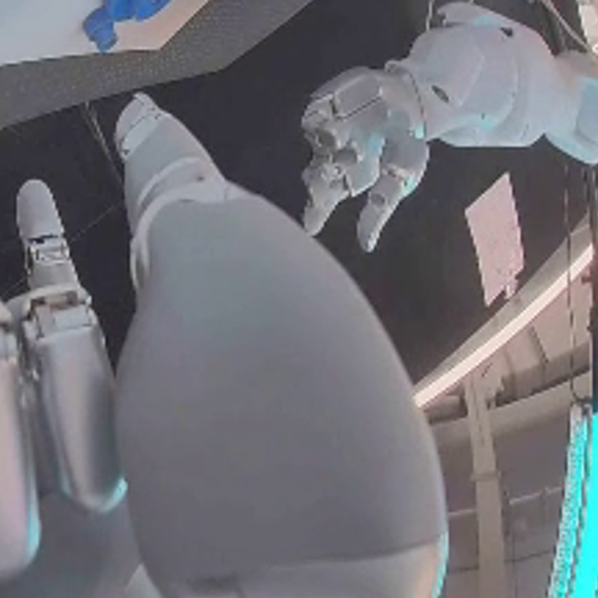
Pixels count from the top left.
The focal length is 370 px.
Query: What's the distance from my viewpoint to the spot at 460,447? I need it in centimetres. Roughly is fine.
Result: 292
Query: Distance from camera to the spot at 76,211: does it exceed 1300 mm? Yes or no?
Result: No
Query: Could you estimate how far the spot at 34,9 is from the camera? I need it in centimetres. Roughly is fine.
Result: 14
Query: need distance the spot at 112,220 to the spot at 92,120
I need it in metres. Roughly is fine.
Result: 0.23
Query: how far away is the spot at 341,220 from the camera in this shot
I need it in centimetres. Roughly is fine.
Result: 112
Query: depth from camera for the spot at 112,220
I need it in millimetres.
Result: 883
